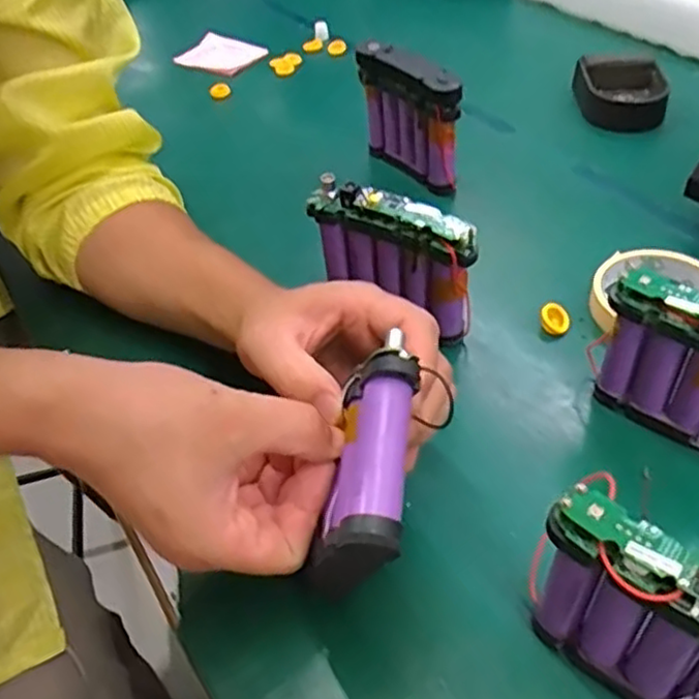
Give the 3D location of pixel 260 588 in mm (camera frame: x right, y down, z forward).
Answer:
(-46, 123, 367)

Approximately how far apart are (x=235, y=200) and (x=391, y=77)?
1.142 ft

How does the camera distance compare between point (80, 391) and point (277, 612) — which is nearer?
point (80, 391)

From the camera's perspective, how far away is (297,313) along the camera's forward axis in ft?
1.21

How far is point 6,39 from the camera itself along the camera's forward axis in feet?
1.59

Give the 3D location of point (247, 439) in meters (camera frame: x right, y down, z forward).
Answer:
(-0.042, 0.038, 0.297)

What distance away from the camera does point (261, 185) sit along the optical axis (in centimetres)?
89.5

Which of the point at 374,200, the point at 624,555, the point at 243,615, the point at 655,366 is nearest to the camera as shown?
the point at 624,555

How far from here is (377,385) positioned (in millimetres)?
302

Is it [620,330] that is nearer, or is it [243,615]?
[243,615]

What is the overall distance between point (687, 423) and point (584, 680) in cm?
15.6

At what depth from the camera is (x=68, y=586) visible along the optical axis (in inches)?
22.70

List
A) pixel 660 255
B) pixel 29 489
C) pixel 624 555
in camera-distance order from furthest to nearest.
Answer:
pixel 29 489, pixel 660 255, pixel 624 555

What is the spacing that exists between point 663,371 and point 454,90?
27.6 centimetres

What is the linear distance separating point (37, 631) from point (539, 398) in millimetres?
383

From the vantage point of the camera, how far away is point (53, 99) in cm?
48.2

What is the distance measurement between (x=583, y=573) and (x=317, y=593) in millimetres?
134

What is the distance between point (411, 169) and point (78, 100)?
27.9cm

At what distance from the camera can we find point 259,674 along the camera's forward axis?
1.084 ft

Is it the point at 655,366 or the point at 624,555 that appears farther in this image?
the point at 655,366

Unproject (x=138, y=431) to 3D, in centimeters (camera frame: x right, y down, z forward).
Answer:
(-8.2, 3.2, 27.6)

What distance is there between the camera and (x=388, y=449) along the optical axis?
28.7 centimetres

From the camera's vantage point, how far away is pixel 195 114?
31.23 inches
